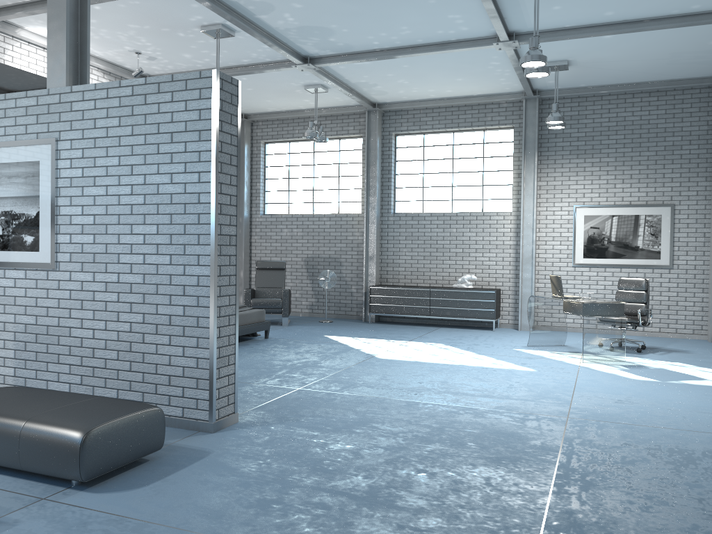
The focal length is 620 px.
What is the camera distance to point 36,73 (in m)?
8.12

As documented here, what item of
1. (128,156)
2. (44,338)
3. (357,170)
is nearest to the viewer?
(128,156)

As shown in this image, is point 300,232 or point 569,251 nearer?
point 569,251

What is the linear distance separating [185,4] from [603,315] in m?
6.02

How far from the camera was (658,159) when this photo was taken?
9.77 meters

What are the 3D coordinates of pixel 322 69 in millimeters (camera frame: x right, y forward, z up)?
(-502, 9177, 2934)

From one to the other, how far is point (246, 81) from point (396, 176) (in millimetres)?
3294

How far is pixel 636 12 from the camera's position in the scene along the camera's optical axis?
689cm

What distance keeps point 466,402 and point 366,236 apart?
6.38m

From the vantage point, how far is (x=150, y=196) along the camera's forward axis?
444cm

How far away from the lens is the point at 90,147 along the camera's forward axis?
464cm

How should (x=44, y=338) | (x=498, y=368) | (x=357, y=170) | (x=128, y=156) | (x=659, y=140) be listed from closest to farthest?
(x=128, y=156) → (x=44, y=338) → (x=498, y=368) → (x=659, y=140) → (x=357, y=170)

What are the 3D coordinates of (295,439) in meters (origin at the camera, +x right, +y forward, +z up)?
(-0.41, 4.16, -1.16)

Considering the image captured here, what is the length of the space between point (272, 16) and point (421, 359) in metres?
4.39

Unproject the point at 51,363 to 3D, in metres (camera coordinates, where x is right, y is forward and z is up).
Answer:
(-2.38, 4.82, -0.76)

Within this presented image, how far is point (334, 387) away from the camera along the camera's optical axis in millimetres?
5766

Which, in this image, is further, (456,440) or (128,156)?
(128,156)

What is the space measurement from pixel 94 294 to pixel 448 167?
25.6 feet

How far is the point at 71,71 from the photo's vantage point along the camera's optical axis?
492 cm

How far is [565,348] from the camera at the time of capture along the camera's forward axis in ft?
27.8

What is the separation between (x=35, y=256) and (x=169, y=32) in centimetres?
409

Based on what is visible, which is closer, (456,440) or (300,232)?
(456,440)

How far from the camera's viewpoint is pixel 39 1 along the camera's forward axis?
6.79 m
